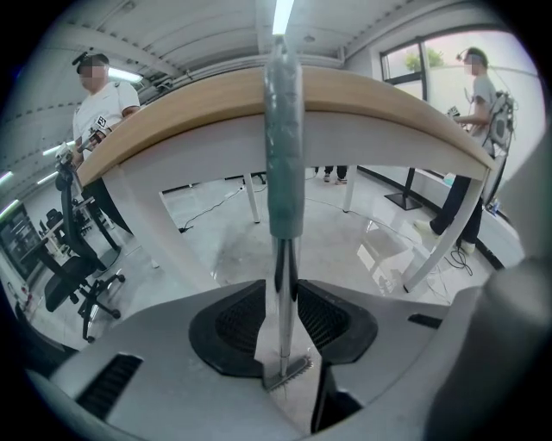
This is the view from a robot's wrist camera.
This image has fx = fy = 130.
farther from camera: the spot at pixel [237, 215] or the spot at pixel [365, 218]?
spot at pixel [237, 215]

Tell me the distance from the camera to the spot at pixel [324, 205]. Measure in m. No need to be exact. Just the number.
1.3

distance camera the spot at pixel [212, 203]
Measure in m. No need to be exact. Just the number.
1.7

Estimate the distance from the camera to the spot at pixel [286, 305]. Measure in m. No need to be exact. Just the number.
0.1

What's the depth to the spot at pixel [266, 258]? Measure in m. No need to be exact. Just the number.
0.9

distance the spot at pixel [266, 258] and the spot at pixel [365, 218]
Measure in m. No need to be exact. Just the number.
0.9

